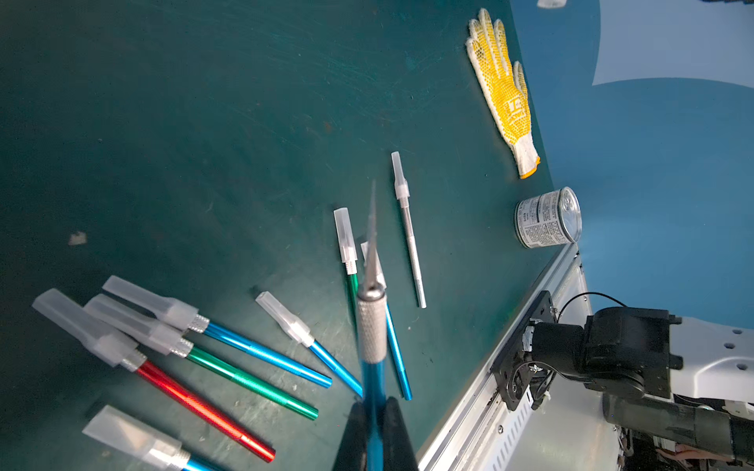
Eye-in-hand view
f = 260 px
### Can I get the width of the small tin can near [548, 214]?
approximately 9.0 cm

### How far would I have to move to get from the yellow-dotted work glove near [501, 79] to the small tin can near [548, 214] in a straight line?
approximately 19.3 cm

